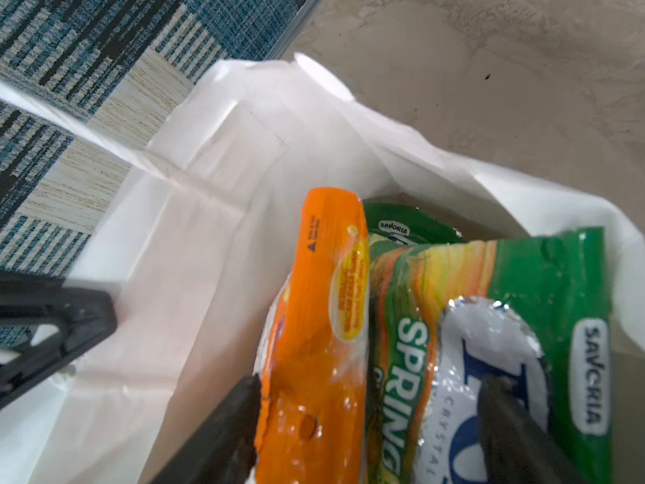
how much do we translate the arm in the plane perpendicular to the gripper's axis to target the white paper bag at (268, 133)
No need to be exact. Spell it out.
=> left: four centimetres, up: five centimetres
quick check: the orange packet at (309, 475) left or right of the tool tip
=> left
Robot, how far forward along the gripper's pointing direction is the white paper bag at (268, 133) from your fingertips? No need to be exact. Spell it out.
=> nine centimetres
